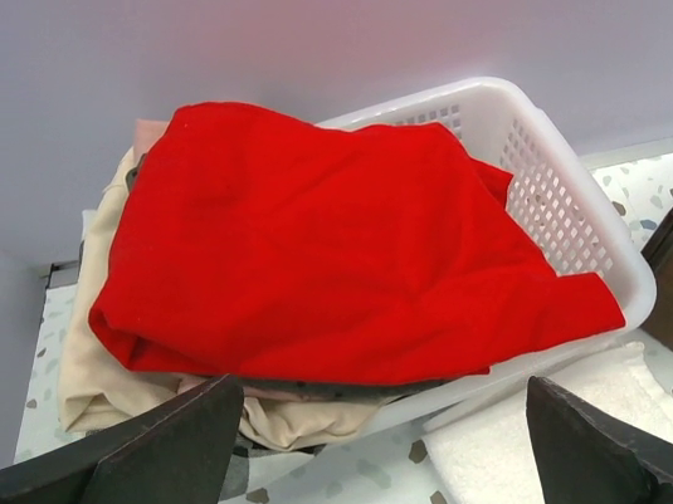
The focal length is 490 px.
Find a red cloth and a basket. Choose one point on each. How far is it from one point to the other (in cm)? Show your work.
Red cloth: at (288, 248), depth ≈ 29.6 cm
Basket: at (556, 201), depth ≈ 39.2 cm
Gap across the image ≈ 19.7 cm
Depth gap = 39.2 - 29.6 = 9.6 cm
Total distance = √(gap across the image² + depth gap²) = √(19.7² + 9.6²) = 21.9 cm
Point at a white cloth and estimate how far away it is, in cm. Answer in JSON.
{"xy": [481, 453], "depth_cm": 34.5}
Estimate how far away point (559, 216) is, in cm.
39.1
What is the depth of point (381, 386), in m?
0.285
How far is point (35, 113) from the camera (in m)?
0.380
